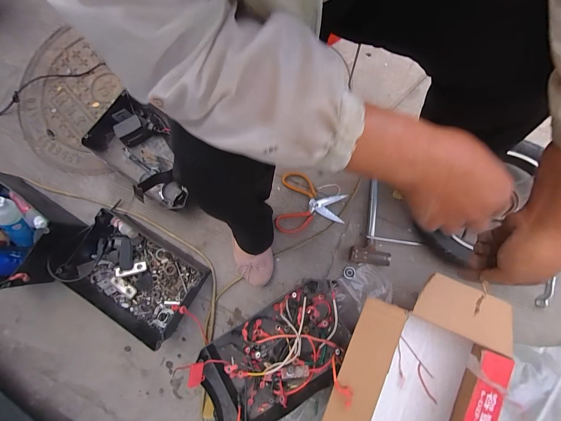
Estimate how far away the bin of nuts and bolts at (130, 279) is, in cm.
70.0
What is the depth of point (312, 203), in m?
0.720
